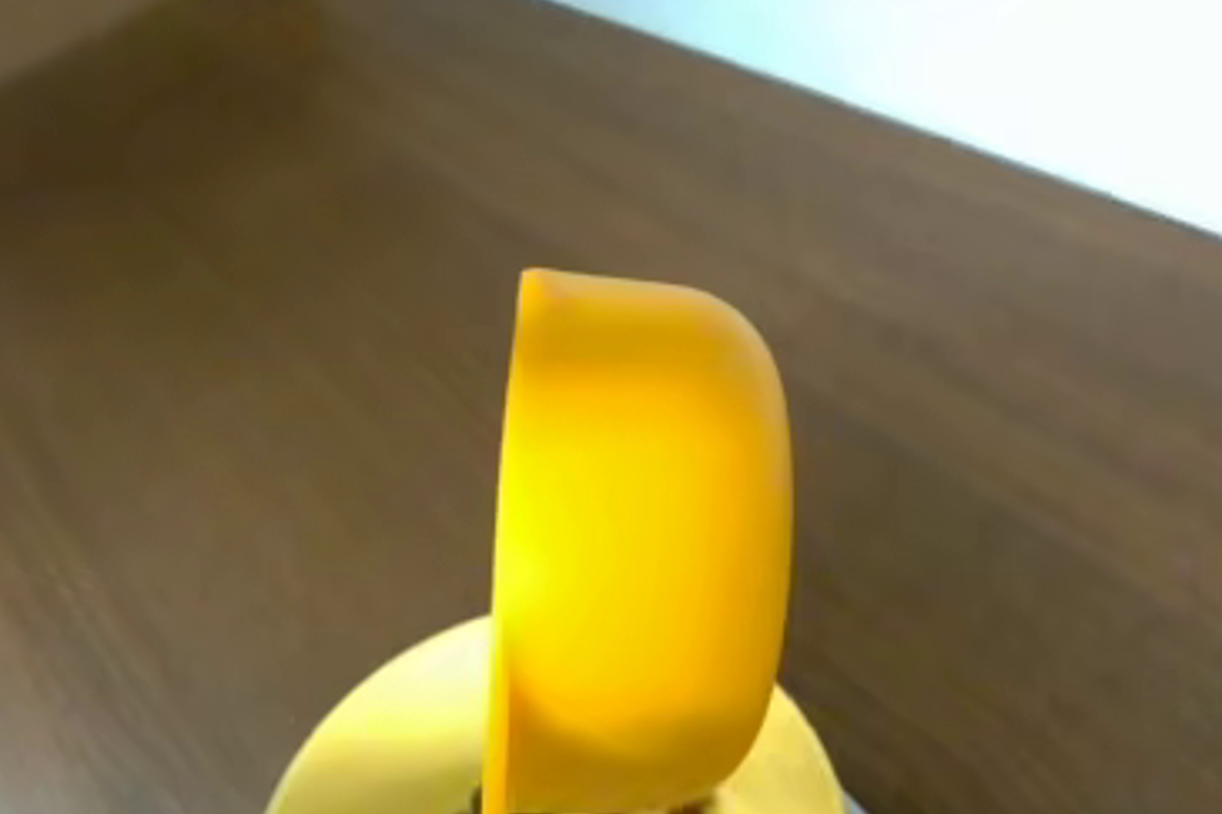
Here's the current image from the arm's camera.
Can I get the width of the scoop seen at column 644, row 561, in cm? Approximately 2.8 cm.
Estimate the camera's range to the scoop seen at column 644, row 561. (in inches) Roughly 3.9 in.
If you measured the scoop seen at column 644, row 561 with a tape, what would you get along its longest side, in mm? Approximately 52 mm.
